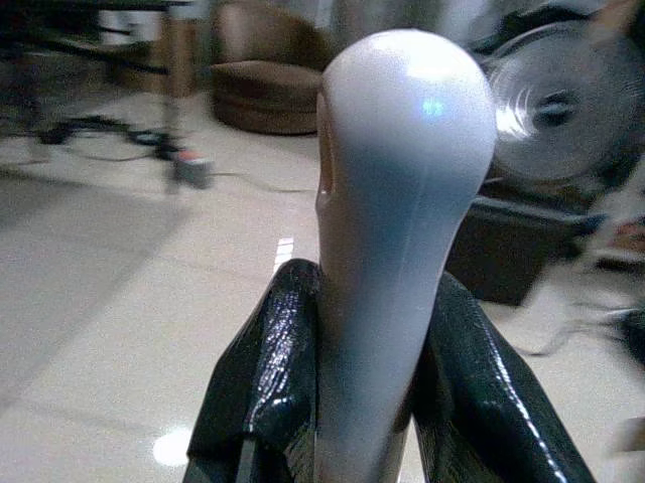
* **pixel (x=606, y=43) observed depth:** 0.964 meters.
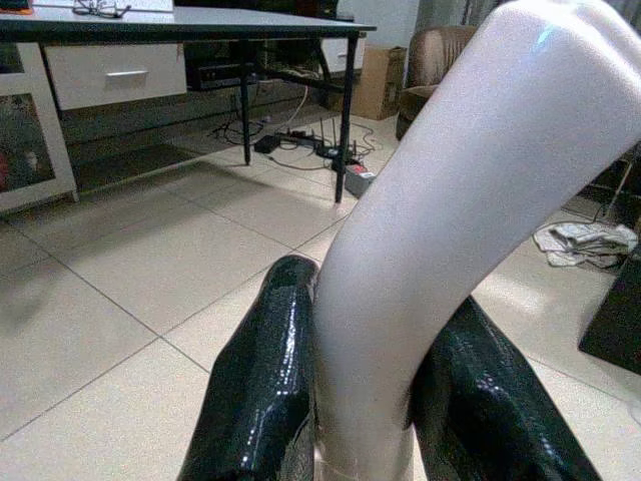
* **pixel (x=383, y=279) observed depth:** 0.062 meters.
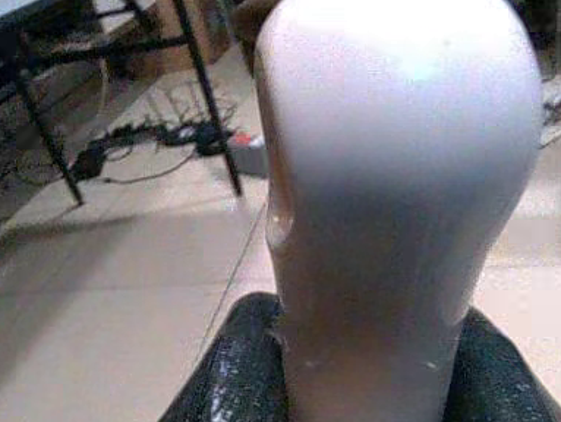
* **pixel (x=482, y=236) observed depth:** 0.060 meters.
